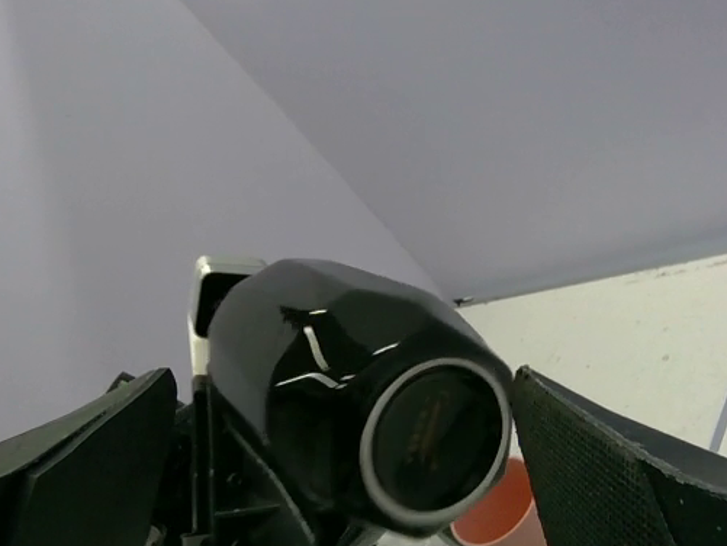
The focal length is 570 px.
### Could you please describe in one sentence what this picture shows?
A gripper's dark jaws are around a glossy black, faceted cup-like object with its round base facing the camera, with an orange-pink round item behind it and plain pale surfaces in the background.

### farther from camera: point (552, 501) or point (22, 102)? Format: JSON
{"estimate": "point (22, 102)"}

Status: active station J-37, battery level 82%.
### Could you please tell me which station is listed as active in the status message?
Station J-37

### Give the depth of point (540, 540) relative to the camera. Use millimetres. Format: JSON
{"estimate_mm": 437}

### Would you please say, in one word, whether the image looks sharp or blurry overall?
Blurry

### What's the distance to the black cup seen at (360, 413) from the camera position in millimetres? Format: JSON
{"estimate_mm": 137}

